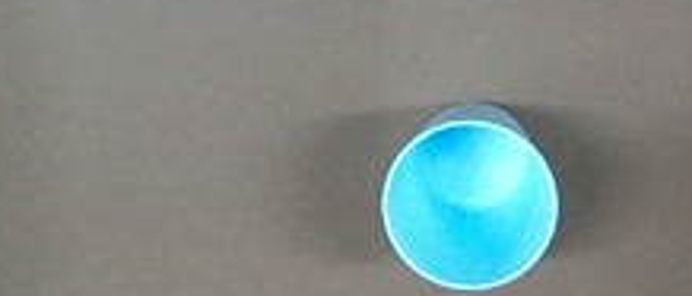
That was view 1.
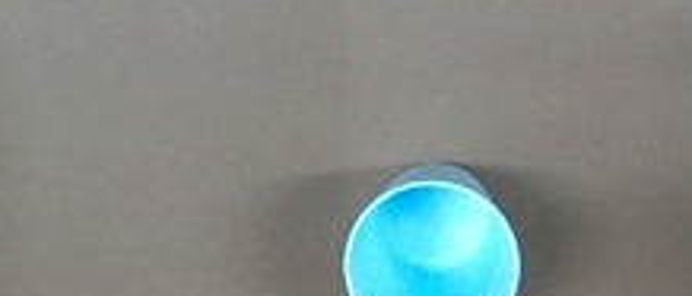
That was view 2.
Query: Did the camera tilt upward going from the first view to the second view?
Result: yes
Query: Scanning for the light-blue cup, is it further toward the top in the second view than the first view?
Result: no
